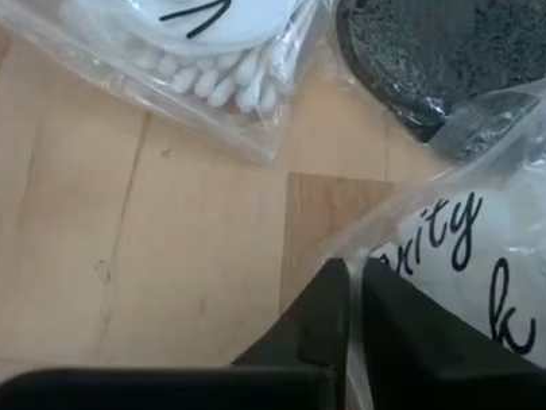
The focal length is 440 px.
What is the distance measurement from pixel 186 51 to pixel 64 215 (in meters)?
0.054

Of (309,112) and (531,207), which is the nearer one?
(531,207)

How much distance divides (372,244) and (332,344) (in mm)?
61

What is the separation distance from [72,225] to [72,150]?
0.023m

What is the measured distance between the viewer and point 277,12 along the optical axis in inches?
5.09

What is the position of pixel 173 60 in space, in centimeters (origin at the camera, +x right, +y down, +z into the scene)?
(-2.7, -4.0, 12.4)

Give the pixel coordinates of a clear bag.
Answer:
(545,305)

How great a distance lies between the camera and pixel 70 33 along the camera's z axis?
129 millimetres

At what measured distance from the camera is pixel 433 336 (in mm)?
64

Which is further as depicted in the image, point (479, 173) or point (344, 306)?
point (479, 173)

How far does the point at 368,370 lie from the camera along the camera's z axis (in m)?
0.089

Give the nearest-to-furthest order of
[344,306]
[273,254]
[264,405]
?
1. [264,405]
2. [344,306]
3. [273,254]

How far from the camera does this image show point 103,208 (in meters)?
0.121

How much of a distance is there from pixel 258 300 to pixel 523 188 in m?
0.070

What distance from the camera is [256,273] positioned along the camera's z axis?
117 mm

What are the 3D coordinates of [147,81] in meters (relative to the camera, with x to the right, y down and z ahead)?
(-0.036, -0.035, 0.129)

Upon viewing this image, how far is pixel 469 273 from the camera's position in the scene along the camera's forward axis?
0.089m

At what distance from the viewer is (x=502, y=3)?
14.4 cm
